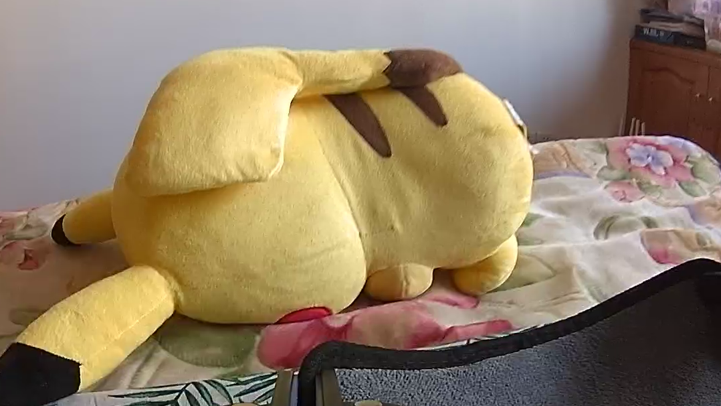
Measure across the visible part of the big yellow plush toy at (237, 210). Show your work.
True size ≈ 21.8 cm
Endpoints: (199, 57), (266, 322)
Size in the image = √((266 − 199)² + (322 − 57)²) = 273 px
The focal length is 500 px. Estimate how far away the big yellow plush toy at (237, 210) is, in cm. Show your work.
Distance from the camera = focal length × true size ÷ size in the image = 500 × 21.8 ÷ 273 = 39.9 cm
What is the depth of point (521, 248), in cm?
50.8
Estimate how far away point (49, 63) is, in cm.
117.9
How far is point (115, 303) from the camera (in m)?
0.335
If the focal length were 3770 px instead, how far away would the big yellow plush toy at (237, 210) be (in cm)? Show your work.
Distance from the camera = focal length × true size ÷ size in the image = 3770 × 21.8 ÷ 273 = 301.0 cm
